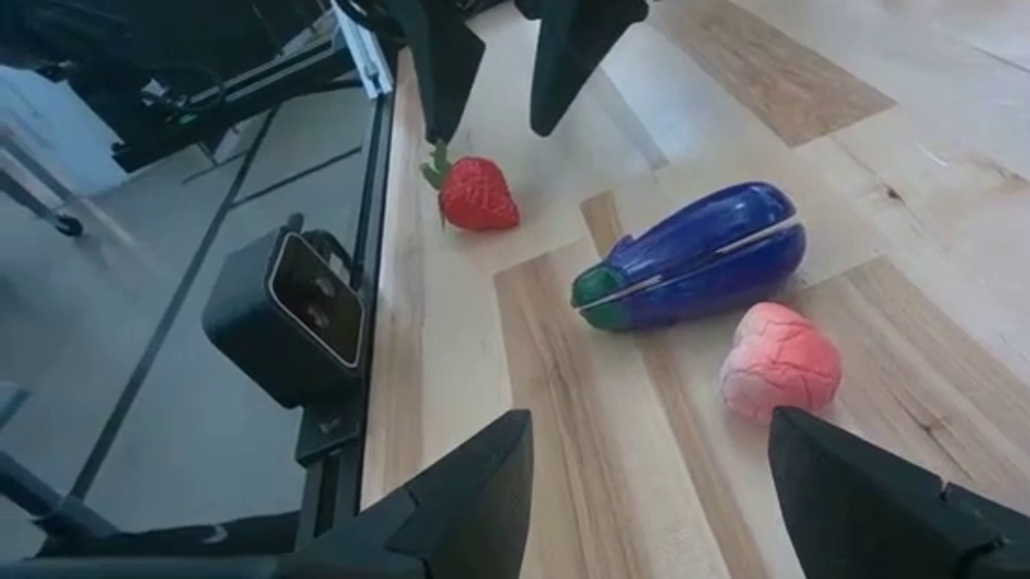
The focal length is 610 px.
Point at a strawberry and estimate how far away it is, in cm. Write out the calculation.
Location: (476, 203)
Edge pixels: (439, 203), (502, 172)
Span in pixels = sqrt((502 - 439)^2 + (203 - 172)^2) = 70 px
Real span: about 3.1 cm
Depth = focal length * real span / span in pixels = 610 * 3.1 / 70 = 27.0 cm
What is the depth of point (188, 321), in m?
2.140
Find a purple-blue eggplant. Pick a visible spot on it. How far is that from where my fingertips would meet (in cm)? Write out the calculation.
Where the fingertips would meet: pixel (655, 429), depth: about 10.9 cm
Purple-blue eggplant: pixel (711, 260), depth: about 17.6 cm
Forward = object depth - fingertip depth = 17.6 - 10.9 = 6.7 cm
Right of the fingertips: about 2.3 cm
Down from the fingertips: about -3.8 cm
Total distance = sqrt(forward^2 + right^2 + down^2) = sqrt(6.7^2 + 2.3^2 + (-3.8)^2) = 8.0 cm
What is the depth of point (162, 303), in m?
2.313
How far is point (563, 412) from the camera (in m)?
0.184
